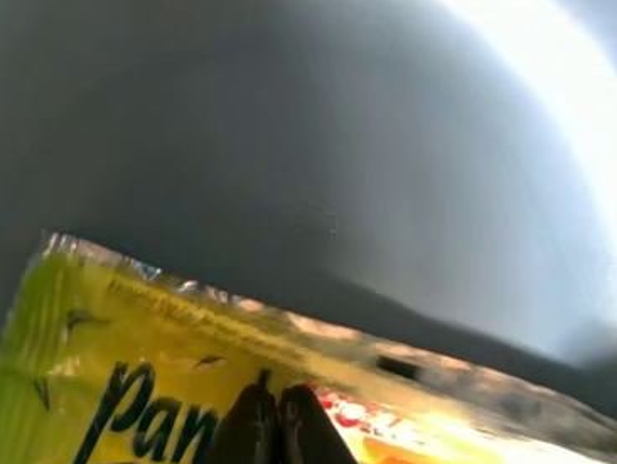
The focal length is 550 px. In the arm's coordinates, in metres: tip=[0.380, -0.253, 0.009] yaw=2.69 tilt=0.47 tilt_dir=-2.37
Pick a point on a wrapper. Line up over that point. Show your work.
Wrapper: at (134, 405)
Spot straight below the gripper: (255, 389)
Offset right in the picture ~ -0.023 m
Offset up in the picture ~ 0.000 m
Picture right, in the arm's axes = (cos(yaw), sin(yaw)) = (cos(2.69), sin(2.69)) = (-0.900, 0.436)
Picture up, in the arm's axes = (-sin(yaw), cos(yaw)) = (-0.436, -0.900)
Move = offset right * picture right + offset up * picture up = -0.023 * (-0.900, 0.436) + 0.000 * (-0.436, -0.900) = (0.021, -0.010) m
Goal = tip + move = (0.380, -0.253) + (0.021, -0.010) = (0.401, -0.263) m
Length of the move = sqrt(0.021**2 + (-0.010)**2) = 0.023 m
Lined up before the move (within 0.02 m)? 0.023 >= 0.02, so no
